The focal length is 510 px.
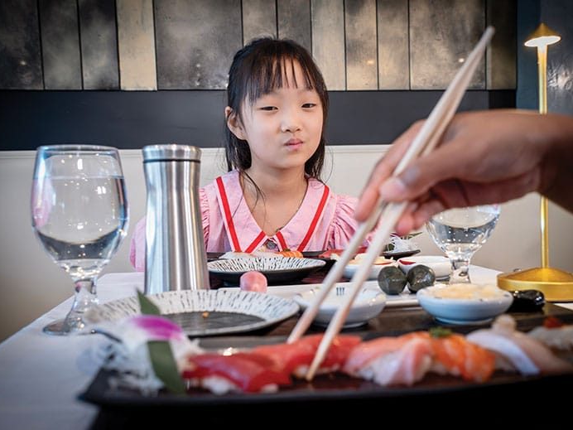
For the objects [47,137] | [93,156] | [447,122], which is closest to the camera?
[447,122]

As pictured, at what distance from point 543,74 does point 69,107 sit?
2.38 meters

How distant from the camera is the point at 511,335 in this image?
44 cm

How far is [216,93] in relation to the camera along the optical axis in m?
2.80

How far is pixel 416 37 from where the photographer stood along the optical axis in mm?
2902

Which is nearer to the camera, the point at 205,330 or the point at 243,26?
the point at 205,330

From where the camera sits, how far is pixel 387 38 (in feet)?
9.46

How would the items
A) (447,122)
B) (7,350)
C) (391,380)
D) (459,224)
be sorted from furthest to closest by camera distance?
(459,224) → (7,350) → (447,122) → (391,380)

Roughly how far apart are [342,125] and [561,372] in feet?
8.66

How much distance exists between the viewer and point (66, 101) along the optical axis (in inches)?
107

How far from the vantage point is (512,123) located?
0.56 meters

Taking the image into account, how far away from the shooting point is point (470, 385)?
371 mm

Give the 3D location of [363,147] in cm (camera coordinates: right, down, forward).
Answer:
(39, -34, 257)

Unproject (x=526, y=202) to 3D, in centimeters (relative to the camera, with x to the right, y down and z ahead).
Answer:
(116, -6, 243)

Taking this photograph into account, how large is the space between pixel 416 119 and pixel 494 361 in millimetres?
2637

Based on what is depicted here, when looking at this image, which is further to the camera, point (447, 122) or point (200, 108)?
point (200, 108)

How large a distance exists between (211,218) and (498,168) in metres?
1.47

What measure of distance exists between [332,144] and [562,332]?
2.57m

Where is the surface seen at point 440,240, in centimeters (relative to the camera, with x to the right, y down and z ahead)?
(31, 5, 101)

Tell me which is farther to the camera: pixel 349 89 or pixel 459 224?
pixel 349 89

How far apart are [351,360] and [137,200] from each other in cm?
205

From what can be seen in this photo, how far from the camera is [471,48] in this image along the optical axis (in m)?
2.94

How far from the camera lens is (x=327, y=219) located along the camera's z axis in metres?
2.02
